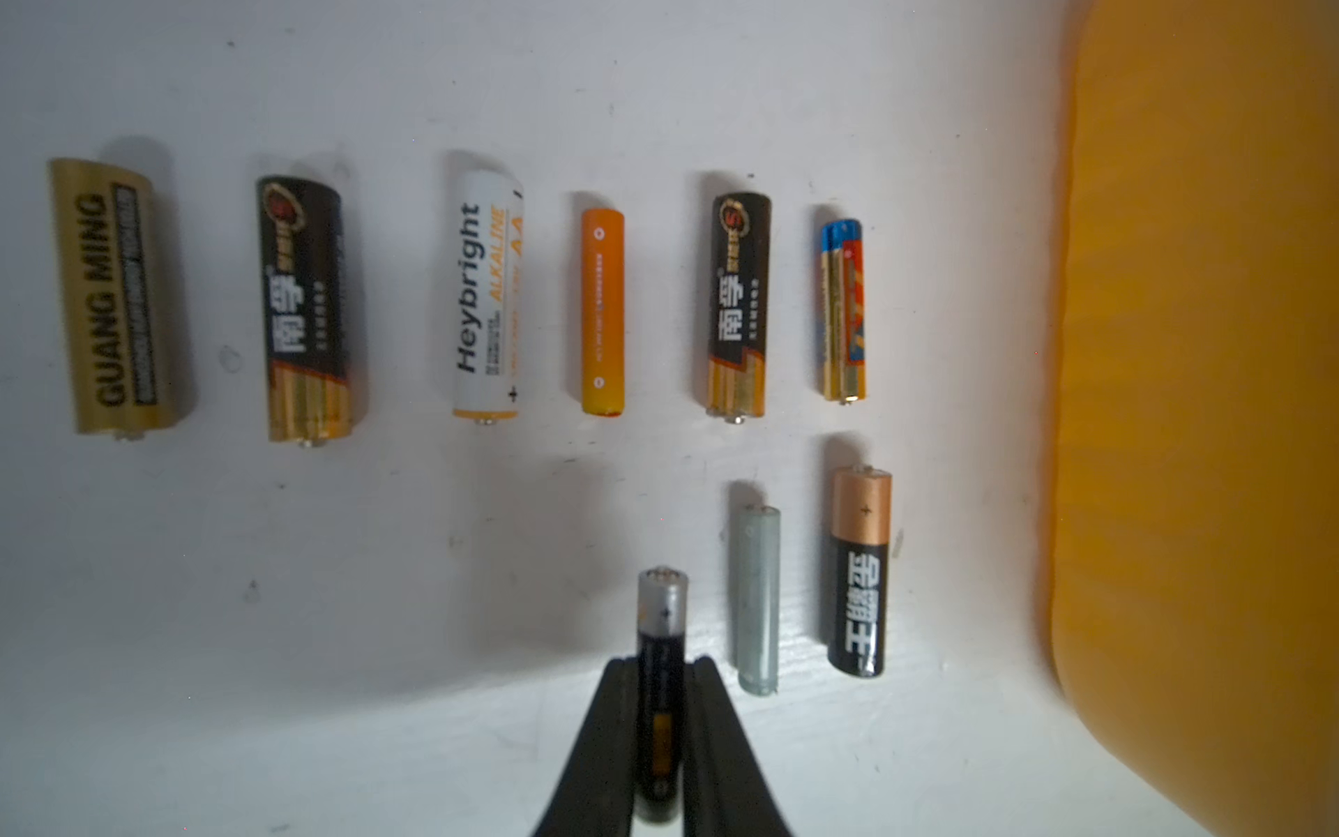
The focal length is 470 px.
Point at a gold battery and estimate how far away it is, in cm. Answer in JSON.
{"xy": [118, 341], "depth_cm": 8.9}
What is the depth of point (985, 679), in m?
0.137
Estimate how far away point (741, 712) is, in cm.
12.5
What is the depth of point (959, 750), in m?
0.137
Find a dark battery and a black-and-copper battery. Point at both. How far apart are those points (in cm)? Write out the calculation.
Dark battery: at (741, 210), depth: about 10.5 cm
Black-and-copper battery: at (300, 204), depth: about 9.0 cm
Offset in the image plane: about 8.8 cm
Depth offset = 10.5 - 9.0 = 1.5 cm
Distance = sqrt(offset in the image plane^2 + depth offset^2) = sqrt(8.8^2 + 1.5^2) = 8.9 cm
